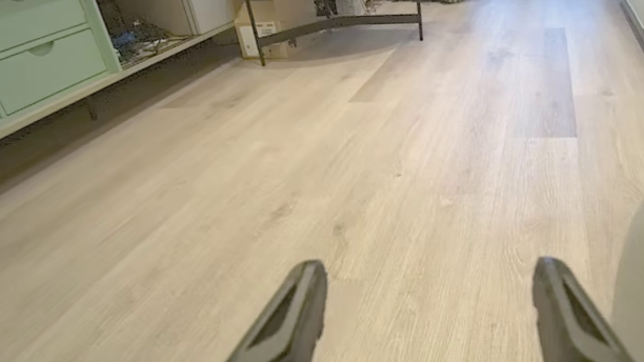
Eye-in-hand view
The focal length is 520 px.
Would you say the point at x=351, y=169 sits under 0.8 m away from the camera? True or false? false
How far from the camera would you say the point at x=200, y=18 is? The point at x=200, y=18 sits 2.33 m from the camera.
i need the depth for the point at x=483, y=138 The distance from the camera to the point at x=483, y=138 is 1.37 m.
Tell me how far into the scene the point at x=246, y=87 sits, measured from the camera. The distance between the lens and the point at x=246, y=87 is 2.16 m.
How distant is the point at x=483, y=138 from the point at x=246, y=87? The point at x=246, y=87 and the point at x=483, y=138 are 1.09 m apart.
Would you say the point at x=74, y=188 or the point at x=409, y=349 is farther from the camera? Depth comparison of the point at x=74, y=188 and the point at x=409, y=349: the farther is the point at x=74, y=188.
What is the true 3D distance from the point at x=638, y=290 to the point at x=409, y=349? The real-world distance between the point at x=638, y=290 and the point at x=409, y=349 is approximately 0.40 m.
So how far away from us is the point at x=638, y=290 in this picture? As far as I can tell, the point at x=638, y=290 is 0.43 m from the camera.
